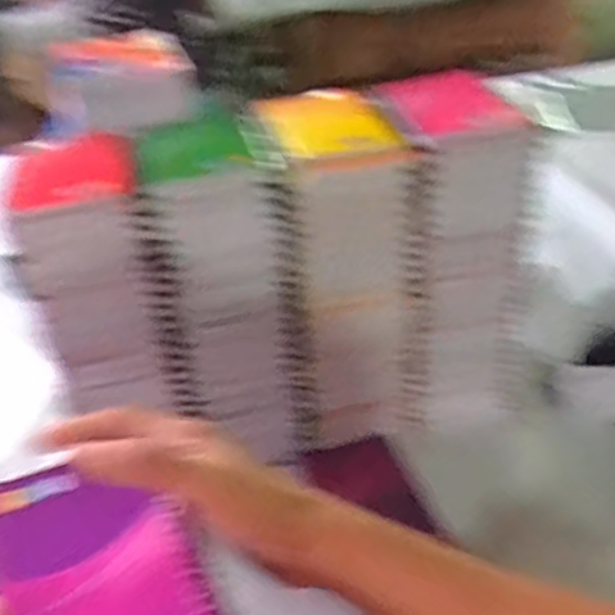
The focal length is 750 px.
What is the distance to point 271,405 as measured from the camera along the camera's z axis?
621 mm

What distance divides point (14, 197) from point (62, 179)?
3.3 cm

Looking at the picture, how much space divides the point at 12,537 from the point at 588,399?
1.513 ft

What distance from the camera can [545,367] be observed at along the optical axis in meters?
0.619

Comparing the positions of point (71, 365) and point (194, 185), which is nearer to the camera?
point (194, 185)

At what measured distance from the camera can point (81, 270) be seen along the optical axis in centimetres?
51.9

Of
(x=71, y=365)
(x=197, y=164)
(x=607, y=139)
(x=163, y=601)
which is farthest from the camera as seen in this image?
(x=607, y=139)

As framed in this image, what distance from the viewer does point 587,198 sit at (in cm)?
97.8

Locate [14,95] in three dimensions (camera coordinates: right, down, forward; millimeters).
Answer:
(-693, -501, 1773)

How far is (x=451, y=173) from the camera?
21.16 inches

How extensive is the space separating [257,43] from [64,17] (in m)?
0.889

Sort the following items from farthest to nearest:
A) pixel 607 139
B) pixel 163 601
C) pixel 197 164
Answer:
pixel 607 139 → pixel 197 164 → pixel 163 601

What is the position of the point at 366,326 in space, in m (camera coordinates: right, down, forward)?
(0.047, 0.016, 0.598)

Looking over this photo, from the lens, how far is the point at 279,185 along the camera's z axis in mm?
517

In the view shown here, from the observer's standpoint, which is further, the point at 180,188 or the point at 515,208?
the point at 515,208

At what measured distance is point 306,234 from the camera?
1.771 ft

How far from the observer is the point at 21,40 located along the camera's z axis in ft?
5.583

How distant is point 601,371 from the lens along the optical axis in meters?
0.593

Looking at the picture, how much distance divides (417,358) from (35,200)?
0.324 meters

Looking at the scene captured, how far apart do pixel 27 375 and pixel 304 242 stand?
1.366 ft

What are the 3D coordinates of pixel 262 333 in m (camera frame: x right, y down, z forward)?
(-0.035, 0.020, 0.581)

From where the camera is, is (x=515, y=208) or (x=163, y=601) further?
(x=515, y=208)

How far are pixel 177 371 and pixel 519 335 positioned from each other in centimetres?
28.7
